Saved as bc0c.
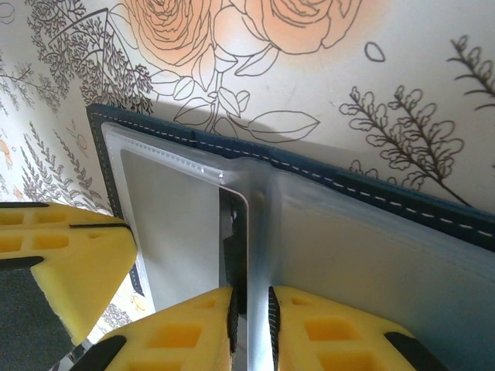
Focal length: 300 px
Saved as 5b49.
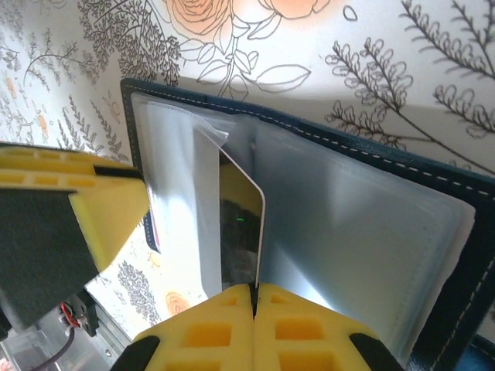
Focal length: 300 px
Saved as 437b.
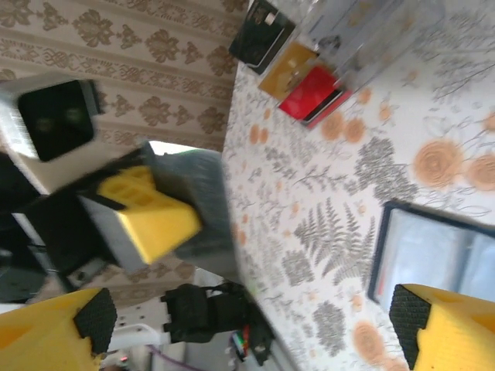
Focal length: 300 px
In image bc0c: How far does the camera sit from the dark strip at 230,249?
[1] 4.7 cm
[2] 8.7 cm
2
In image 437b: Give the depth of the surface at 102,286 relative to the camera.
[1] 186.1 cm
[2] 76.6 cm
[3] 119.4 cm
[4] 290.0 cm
2
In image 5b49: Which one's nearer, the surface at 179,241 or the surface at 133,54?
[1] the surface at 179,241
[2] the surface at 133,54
2
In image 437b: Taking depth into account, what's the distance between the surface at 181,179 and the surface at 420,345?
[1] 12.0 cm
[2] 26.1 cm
1
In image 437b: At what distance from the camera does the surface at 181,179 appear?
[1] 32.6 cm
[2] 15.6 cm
2
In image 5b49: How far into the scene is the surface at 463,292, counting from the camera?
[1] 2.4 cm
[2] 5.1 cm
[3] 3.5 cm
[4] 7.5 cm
4
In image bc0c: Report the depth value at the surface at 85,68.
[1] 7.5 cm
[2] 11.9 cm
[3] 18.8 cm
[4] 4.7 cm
2
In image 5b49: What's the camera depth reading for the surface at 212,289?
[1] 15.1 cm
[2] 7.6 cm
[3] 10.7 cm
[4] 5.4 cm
1
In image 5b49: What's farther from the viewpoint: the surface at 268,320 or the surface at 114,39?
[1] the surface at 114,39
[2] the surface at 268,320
1
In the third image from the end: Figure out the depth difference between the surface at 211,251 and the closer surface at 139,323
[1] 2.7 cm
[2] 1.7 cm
1
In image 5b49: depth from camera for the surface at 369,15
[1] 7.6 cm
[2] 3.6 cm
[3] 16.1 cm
1
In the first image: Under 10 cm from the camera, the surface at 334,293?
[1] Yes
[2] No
1
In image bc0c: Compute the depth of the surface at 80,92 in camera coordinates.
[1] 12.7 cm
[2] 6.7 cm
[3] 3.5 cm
1
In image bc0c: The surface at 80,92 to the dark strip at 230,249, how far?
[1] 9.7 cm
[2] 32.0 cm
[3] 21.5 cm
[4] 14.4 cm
1
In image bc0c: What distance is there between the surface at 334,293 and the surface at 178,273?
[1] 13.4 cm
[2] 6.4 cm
2
